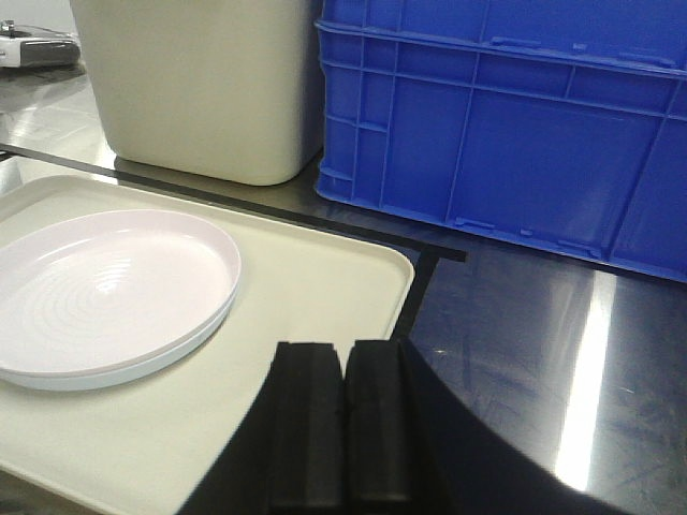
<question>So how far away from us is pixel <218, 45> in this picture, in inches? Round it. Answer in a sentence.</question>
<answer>The camera sees pixel <218, 45> at a depth of 18 in.</answer>
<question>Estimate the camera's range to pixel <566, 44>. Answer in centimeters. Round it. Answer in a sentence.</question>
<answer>The distance from the camera to pixel <566, 44> is 38 cm.</answer>
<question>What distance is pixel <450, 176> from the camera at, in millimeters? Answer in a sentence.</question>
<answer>The z-distance from the camera to pixel <450, 176> is 469 mm.</answer>
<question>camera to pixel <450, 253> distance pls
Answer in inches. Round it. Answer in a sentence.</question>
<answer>The camera is separated from pixel <450, 253> by 18 in.</answer>
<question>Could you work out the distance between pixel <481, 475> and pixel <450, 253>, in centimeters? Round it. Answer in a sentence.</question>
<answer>distance from pixel <481, 475> to pixel <450, 253> is roughly 40 cm</answer>
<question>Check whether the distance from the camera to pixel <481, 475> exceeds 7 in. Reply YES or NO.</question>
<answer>NO</answer>
